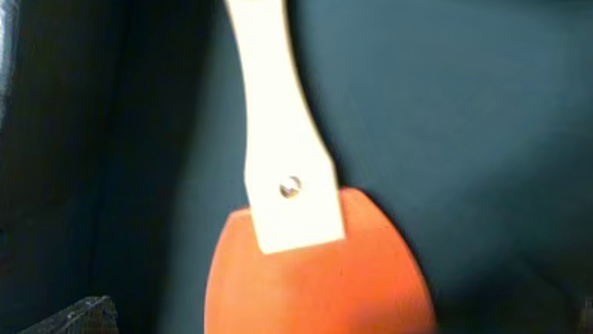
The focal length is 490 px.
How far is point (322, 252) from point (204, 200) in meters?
0.054

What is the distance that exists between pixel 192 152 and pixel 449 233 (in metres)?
0.117

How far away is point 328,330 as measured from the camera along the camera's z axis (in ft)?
0.660

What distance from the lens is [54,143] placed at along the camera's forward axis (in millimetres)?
162

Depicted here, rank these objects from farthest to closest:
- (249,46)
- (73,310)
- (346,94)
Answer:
(346,94), (249,46), (73,310)

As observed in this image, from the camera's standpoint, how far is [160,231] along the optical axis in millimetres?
210

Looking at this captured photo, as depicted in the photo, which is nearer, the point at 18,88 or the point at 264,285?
the point at 18,88

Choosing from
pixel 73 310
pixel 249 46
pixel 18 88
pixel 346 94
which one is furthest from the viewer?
pixel 346 94

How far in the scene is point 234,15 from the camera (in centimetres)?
17.6

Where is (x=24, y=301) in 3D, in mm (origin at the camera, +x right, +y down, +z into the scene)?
(-87, 43, 164)

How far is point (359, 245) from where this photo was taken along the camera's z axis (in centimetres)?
19.5

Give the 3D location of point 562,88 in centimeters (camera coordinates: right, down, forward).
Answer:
(11.2, -3.3, 19.2)

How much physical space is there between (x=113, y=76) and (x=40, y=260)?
71mm

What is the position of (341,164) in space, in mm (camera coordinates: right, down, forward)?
(20, -1, 205)

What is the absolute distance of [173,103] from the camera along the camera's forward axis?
7.82 inches

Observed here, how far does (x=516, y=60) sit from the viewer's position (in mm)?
197

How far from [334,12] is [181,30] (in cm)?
6.1

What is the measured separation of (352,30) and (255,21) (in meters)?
0.042

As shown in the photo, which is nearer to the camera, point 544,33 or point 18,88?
point 18,88

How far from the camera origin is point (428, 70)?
0.649 ft

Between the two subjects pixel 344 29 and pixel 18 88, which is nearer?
pixel 18 88

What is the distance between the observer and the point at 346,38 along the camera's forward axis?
19.5cm

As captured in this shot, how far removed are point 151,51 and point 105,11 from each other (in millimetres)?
25
